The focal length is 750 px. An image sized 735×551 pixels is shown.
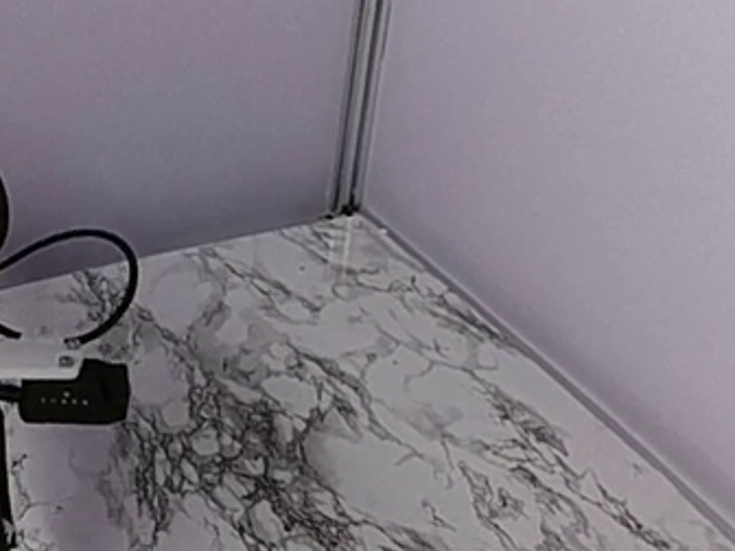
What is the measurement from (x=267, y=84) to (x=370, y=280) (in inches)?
10.45

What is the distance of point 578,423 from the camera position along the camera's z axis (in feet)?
2.183

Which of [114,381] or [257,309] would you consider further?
[257,309]

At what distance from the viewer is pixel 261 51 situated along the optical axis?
845 mm

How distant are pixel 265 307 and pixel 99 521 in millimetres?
307

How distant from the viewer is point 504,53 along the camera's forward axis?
2.437 feet

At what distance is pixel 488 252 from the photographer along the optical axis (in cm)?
81.4

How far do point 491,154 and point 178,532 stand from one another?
0.498m

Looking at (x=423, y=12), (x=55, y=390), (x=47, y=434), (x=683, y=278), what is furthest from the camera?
(x=423, y=12)

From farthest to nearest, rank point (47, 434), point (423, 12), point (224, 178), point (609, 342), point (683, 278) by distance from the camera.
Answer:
point (224, 178) → point (423, 12) → point (609, 342) → point (683, 278) → point (47, 434)

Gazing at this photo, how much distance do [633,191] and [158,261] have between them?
19.46 inches

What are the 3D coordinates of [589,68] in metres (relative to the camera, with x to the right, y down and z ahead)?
(0.203, -0.191, 0.658)

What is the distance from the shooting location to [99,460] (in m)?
0.547

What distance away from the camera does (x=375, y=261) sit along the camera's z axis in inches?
34.05

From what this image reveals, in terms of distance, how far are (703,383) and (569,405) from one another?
0.431 ft

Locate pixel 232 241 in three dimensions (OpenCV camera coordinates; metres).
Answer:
(-0.154, -0.040, 0.860)

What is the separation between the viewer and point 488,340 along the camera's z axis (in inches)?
29.89

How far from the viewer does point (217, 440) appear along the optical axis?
58.8cm

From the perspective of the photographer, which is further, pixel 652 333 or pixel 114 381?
pixel 652 333

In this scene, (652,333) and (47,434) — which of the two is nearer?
(47,434)

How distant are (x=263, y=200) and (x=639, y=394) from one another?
51.7cm

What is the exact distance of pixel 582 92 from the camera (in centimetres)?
67.0

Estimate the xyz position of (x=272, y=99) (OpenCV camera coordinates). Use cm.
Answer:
(-11.2, -21.1, 88.4)
